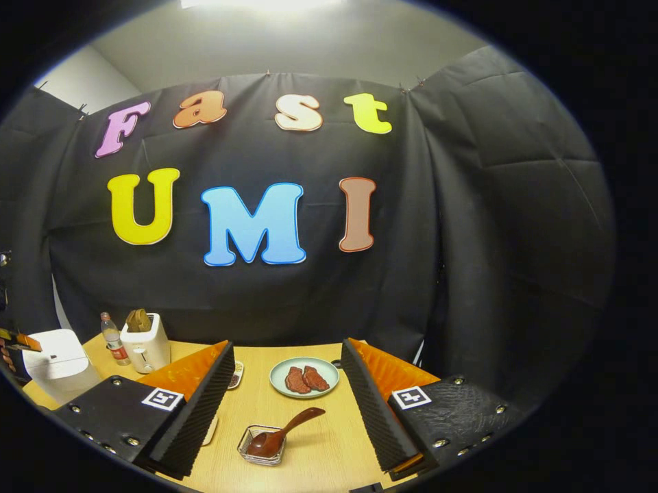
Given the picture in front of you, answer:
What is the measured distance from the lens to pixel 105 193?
19.46 inches

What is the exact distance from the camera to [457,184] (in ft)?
2.33

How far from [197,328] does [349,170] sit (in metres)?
0.87

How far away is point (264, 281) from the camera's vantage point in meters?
0.71

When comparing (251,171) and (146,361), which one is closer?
(146,361)

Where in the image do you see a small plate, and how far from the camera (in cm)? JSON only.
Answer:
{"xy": [304, 377], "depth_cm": 49.2}

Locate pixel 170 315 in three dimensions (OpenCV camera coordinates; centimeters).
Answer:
(-57.2, 29.3, 62.0)

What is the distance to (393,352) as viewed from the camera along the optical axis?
2.687 ft

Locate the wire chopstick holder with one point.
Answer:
[273,461]

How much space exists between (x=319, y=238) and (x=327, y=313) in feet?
1.05

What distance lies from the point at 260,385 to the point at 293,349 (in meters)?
0.22

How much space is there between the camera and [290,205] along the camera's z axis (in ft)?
2.40

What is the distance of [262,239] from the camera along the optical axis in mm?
713

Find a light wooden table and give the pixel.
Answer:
(321, 452)

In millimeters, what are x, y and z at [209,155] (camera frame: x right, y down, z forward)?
(-414, -384, 647)

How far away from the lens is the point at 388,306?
831 millimetres

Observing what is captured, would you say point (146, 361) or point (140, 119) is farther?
point (140, 119)

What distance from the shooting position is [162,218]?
0.60 metres

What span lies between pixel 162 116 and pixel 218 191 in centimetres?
52.6

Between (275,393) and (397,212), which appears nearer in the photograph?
(275,393)
